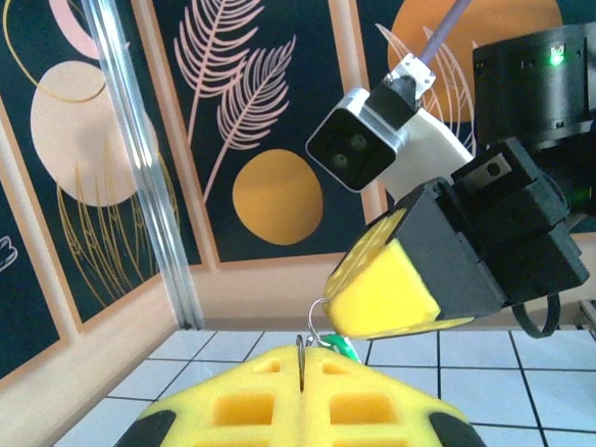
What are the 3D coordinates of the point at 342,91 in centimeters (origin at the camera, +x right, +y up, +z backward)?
(7.2, 21.6, -65.7)

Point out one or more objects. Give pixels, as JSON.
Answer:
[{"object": "key", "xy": [341, 348]}]

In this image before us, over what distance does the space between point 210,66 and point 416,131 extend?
1.934 ft

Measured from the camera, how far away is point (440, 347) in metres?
0.592

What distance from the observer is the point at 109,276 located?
706 mm

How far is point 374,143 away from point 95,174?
2.077 feet

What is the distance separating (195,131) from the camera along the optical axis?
75.7cm

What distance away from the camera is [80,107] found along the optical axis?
0.678m

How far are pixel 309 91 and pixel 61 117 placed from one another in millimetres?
407

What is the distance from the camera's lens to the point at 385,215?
207 mm

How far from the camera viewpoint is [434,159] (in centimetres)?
21.2

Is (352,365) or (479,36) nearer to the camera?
(352,365)

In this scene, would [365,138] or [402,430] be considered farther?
[365,138]

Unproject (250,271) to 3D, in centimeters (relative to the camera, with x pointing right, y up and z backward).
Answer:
(-9.5, -9.7, -81.4)

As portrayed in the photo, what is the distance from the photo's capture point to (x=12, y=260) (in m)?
0.547

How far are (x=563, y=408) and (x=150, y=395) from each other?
1.799ft

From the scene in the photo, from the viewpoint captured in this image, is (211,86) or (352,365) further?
(211,86)

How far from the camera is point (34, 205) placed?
0.585m
